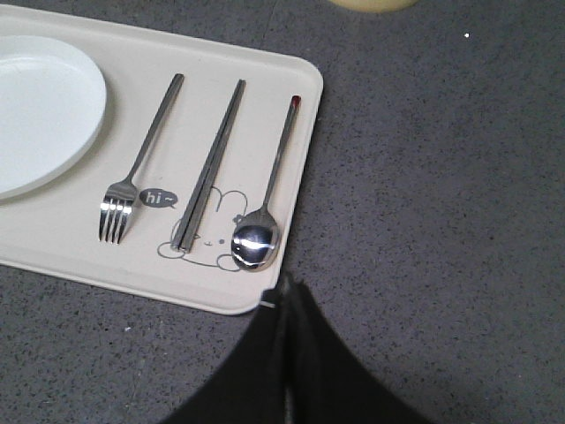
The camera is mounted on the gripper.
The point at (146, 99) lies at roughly 414mm from the camera.
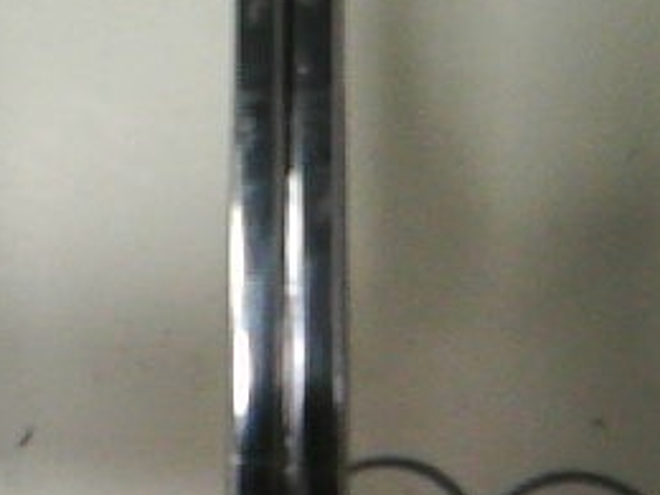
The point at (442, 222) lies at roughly 141mm from the camera.
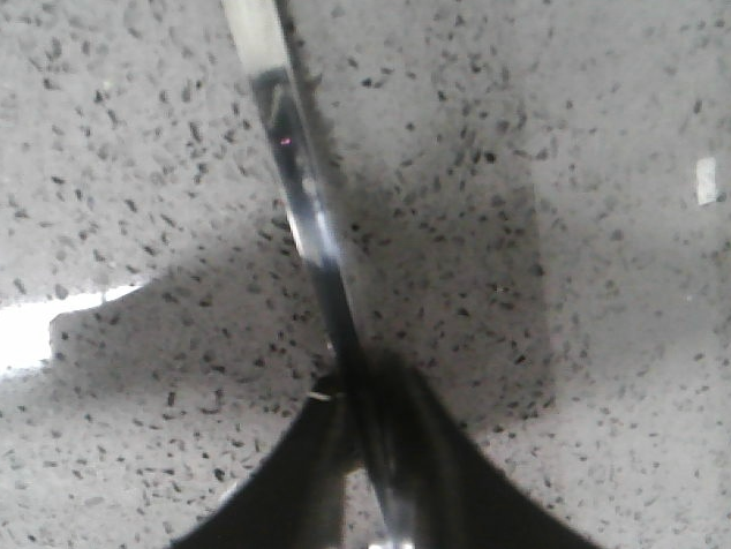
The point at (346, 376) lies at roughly 122mm from the camera.
